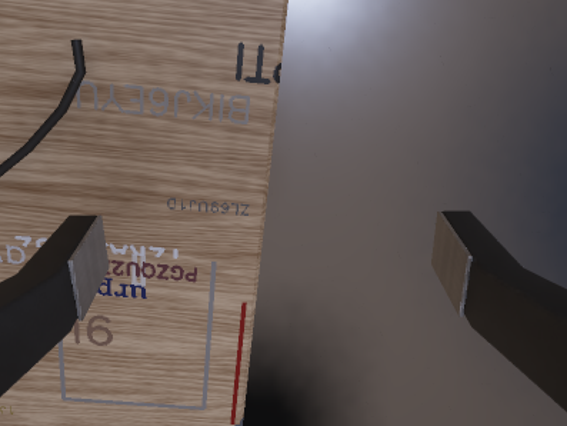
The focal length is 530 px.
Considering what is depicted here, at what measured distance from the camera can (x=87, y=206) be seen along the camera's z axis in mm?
248

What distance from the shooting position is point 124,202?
24.8cm

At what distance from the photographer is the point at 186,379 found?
0.976 ft

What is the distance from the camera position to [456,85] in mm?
941

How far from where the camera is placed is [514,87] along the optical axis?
0.947 metres

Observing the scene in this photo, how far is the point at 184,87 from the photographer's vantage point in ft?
0.735

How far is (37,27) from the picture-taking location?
0.691ft

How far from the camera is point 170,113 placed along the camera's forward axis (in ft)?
0.752

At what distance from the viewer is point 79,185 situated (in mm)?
243
